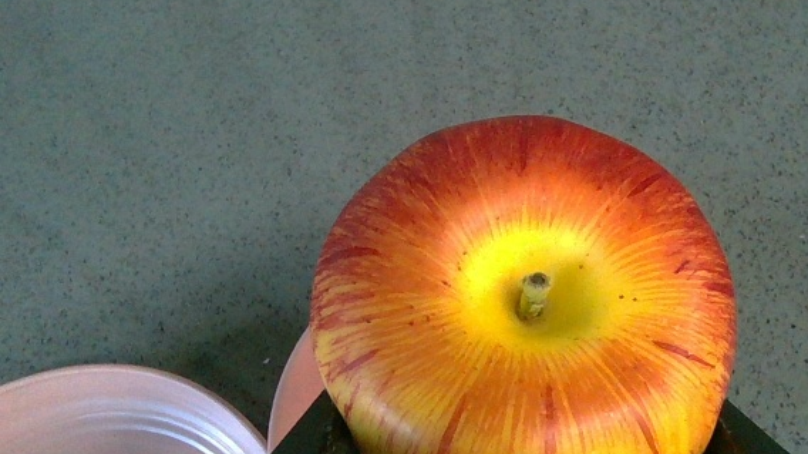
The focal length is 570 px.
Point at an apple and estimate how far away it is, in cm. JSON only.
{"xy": [522, 313], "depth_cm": 8.5}
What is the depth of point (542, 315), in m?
0.084
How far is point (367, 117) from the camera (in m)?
0.325
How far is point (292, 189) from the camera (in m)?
0.303
